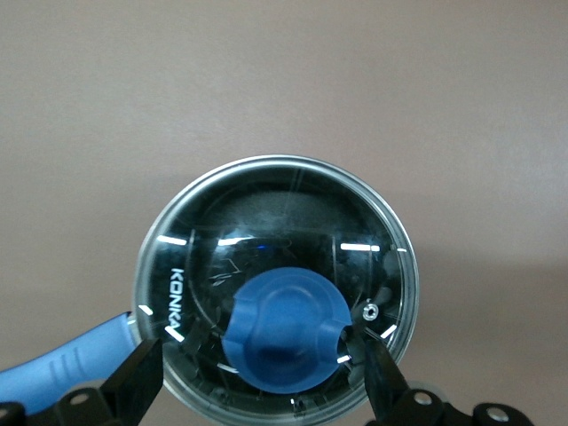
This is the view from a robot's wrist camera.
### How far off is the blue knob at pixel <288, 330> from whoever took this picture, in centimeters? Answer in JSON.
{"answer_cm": 15.9}

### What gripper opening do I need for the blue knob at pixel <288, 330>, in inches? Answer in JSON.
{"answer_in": 2.0}

